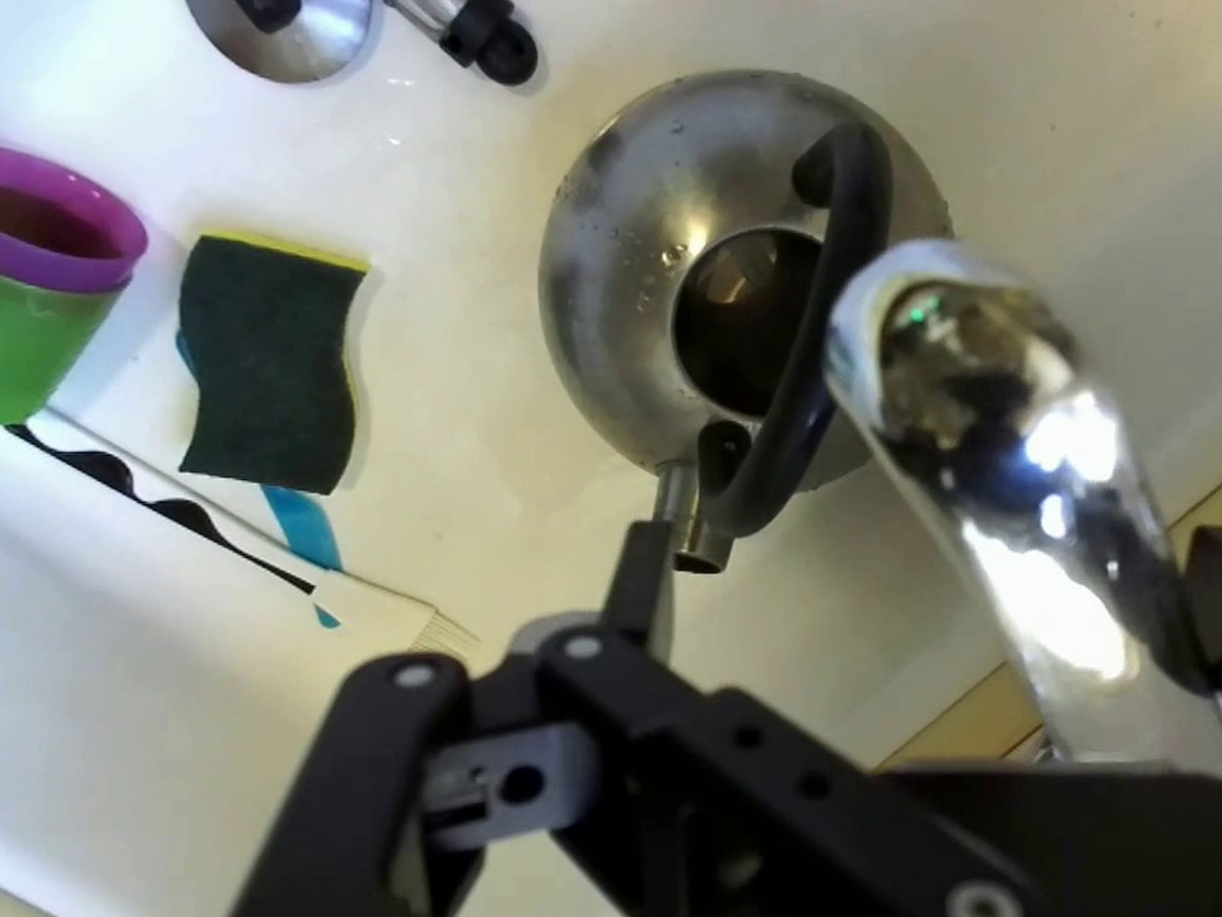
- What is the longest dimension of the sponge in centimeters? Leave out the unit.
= 11.5
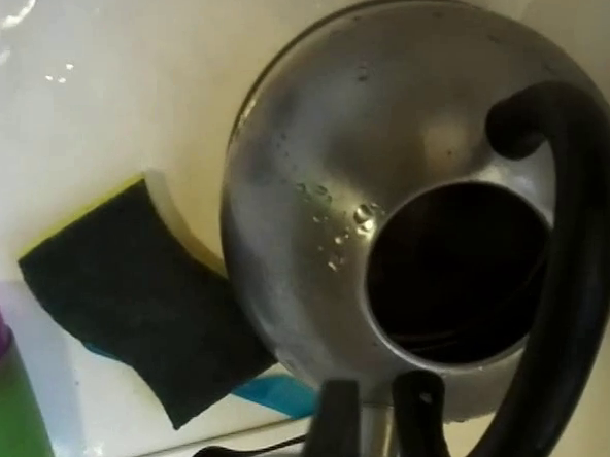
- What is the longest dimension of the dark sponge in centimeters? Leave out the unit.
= 11.3
